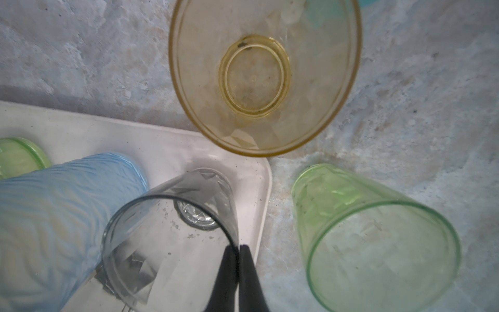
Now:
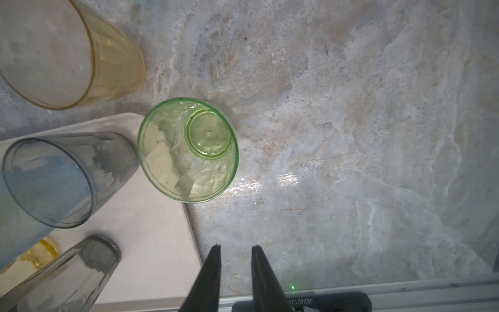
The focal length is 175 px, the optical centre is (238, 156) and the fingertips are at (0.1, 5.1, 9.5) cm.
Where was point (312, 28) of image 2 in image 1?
[489, 131]
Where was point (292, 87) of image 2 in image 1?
[435, 180]
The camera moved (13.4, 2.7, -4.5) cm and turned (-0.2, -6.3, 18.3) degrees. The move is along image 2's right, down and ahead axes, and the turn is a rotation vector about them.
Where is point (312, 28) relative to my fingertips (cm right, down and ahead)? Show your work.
Match in image 1: (489, 131)
Lens distortion: small
Corrected for the turn = (489, 131) rotated by (0.2, 6.3, -18.3) degrees = (533, 30)
Shift in x = 533 - 312 = 221 px
Pixels from centre = 533 - 238 = 295 px
Depth = (focal length * move right - pixels from centre * move ahead) / shift = (175 * 13.4 - 295 * (-4.5)) / 221 = (2345 - (-1327.5)) / 221 = 3672.5 / 221 = 16.6 cm
Right of the camera ≈ 7.0 cm
Down from the camera ≈ -11.3 cm
Offset = (right, down, depth) - fingertips = (7.0, -11.3, 16.6) - (0.1, 5.1, 9.5) = (6.9, -16.4, 7.1) cm
Between the fingers? no
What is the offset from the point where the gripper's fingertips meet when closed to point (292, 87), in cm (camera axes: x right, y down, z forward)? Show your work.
Match in image 1: (435, 180)
Lens distortion: small
Corrected for the turn = (435, 180) rotated by (0.2, 6.3, -18.3) degrees = (482, 107)
Shift in x = 482 - 292 = 190 px
Pixels from centre = 482 - 238 = 244 px
Depth = (focal length * move right - pixels from centre * move ahead) / shift = (175 * 13.4 - 244 * (-4.5)) / 190 = (2345 - (-1098)) / 190 = 3443 / 190 = 18.1 cm
Right of the camera ≈ 5.6 cm
Down from the camera ≈ -6.6 cm
Offset = (right, down, depth) - fingertips = (5.6, -6.6, 18.1) - (0.1, 5.1, 9.5) = (5.5, -11.7, 8.6) cm
Between the fingers? no
